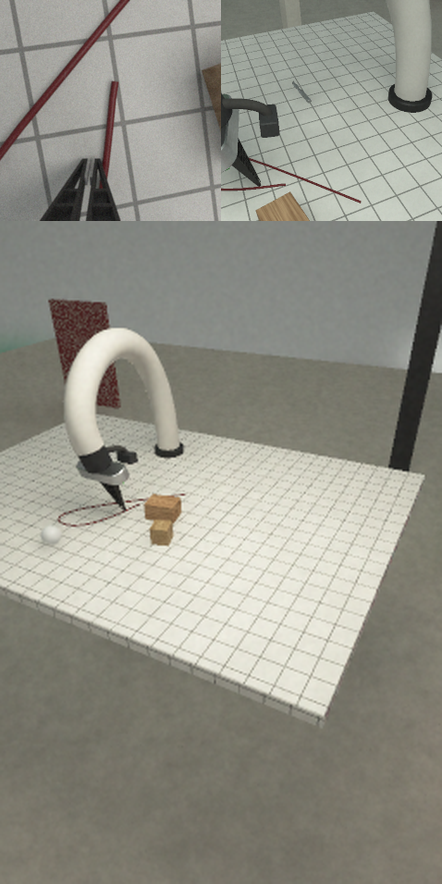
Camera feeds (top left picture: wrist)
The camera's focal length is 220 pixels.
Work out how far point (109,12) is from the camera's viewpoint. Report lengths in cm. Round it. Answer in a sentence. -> The estimated depth of point (109,12) from the camera is 11 centimeters.
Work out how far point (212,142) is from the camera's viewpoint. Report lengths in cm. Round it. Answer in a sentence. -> The estimated depth of point (212,142) from the camera is 12 centimeters.
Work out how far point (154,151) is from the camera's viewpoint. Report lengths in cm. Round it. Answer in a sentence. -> The estimated depth of point (154,151) from the camera is 12 centimeters.
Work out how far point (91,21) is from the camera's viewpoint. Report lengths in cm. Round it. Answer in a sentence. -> The estimated depth of point (91,21) from the camera is 11 centimeters.
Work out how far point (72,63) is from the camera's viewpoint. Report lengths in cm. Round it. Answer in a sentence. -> The estimated depth of point (72,63) from the camera is 11 centimeters.
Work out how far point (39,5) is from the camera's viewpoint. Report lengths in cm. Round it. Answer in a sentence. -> The estimated depth of point (39,5) from the camera is 11 centimeters.
